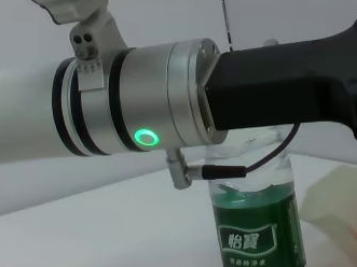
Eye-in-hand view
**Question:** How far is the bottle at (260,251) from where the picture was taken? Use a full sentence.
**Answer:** The bottle at (260,251) sits 44.2 cm from the camera.

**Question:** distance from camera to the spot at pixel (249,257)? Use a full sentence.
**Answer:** The camera is separated from the spot at pixel (249,257) by 44.5 cm.

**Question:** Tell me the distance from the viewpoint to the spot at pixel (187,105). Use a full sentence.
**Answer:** In camera coordinates, the spot at pixel (187,105) has a depth of 34.7 cm.

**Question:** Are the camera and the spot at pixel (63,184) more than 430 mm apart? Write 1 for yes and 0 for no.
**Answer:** 1

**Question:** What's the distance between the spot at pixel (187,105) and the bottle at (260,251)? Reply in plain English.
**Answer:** Straight-line distance, the spot at pixel (187,105) to the bottle at (260,251): 14.3 cm.

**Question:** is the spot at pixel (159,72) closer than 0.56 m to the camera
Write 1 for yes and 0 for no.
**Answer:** 1

